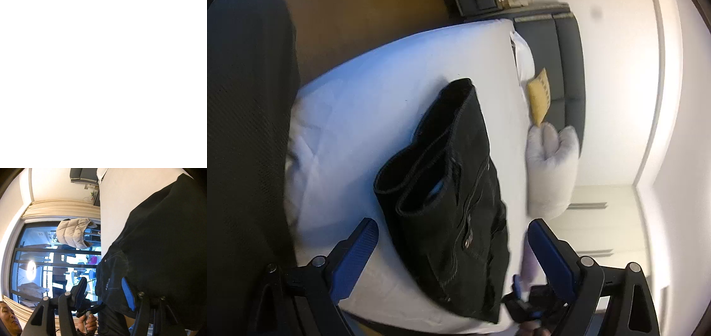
Q: Depth estimate for the beige puffer vest at pixel column 73, row 232, please. Report lengths in cm. Leave out the unit.
A: 112
Q: Depth estimate for the point at column 120, row 204, please. Report lengths in cm. Leave out the unit.
A: 28
Q: Depth estimate for the point at column 136, row 200, please. Report lengths in cm. Leave out the unit.
A: 18
Q: Depth estimate for the point at column 64, row 200, please. Report lengths in cm. Leave out the unit.
A: 148
Q: Depth estimate for the point at column 37, row 278, please. Report lengths in cm. Leave out the unit.
A: 213
Q: Depth estimate for the point at column 57, row 203, please. Report lengths in cm. Leave out the unit.
A: 135
